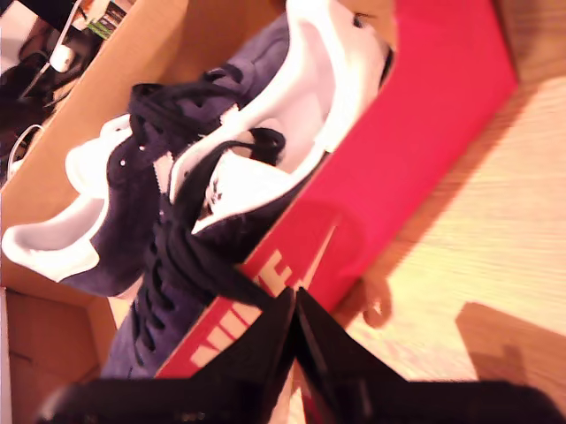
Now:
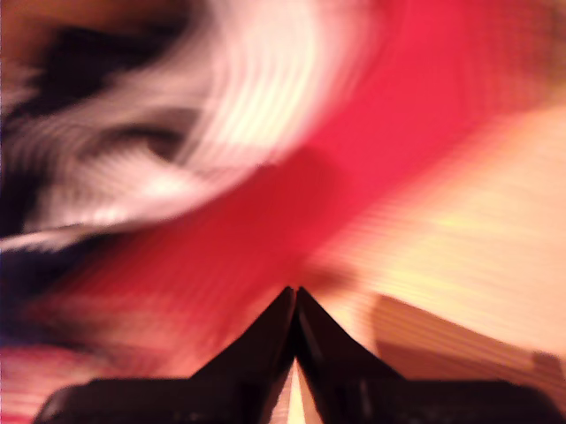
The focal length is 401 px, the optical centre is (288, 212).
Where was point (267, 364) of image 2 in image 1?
on the gripper
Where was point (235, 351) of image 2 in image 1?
on the gripper
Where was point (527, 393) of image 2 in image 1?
on the gripper
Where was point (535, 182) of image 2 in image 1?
out of view
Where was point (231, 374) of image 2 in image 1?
on the gripper
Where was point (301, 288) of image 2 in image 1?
on the gripper
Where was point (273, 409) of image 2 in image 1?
on the gripper
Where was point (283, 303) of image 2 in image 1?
on the gripper
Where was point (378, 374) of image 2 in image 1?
on the gripper
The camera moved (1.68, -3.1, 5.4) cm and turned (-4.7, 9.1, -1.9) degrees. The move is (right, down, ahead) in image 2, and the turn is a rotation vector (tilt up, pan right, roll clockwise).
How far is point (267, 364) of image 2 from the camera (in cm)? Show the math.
Match in image 1: it moves with the camera, so can't triangulate
Depth ≈ 8.3 cm
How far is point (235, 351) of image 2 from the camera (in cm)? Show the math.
Match in image 1: it moves with the camera, so can't triangulate
Depth ≈ 8.9 cm
